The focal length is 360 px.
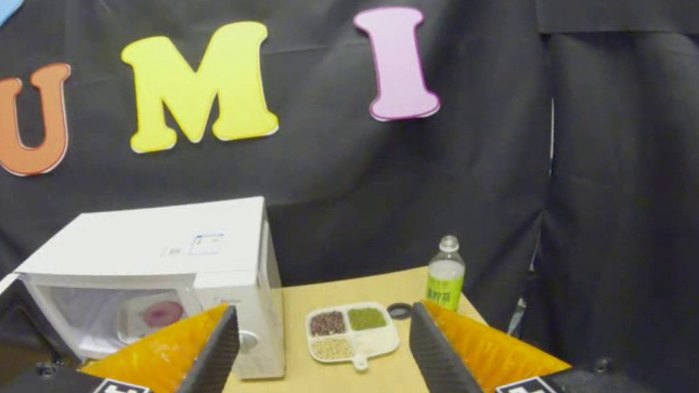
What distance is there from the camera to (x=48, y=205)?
66.5 centimetres

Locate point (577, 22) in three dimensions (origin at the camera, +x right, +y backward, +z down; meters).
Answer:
(0.607, -0.635, -0.486)

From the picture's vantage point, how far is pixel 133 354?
0.090 m

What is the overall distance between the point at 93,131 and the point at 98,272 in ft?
1.517

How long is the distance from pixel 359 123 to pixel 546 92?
1.830 feet

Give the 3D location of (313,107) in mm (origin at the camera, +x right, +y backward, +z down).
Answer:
(-79, -761, -228)

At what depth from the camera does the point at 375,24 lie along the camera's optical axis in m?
0.710

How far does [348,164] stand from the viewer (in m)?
0.804

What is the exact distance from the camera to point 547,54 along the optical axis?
782 millimetres

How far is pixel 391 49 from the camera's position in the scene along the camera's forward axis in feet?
2.410

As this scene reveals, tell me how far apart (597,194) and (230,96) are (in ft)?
3.180

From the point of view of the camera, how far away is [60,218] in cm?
68.5

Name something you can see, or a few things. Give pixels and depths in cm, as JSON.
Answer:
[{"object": "bottle", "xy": [444, 276], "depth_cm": 54.3}, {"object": "oven", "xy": [168, 272], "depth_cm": 40.9}]

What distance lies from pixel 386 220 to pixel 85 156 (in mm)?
784

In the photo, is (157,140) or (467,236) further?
(467,236)

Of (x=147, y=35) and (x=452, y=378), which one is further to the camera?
(x=147, y=35)

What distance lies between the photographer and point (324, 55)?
72.9cm

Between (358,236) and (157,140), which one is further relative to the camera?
(358,236)
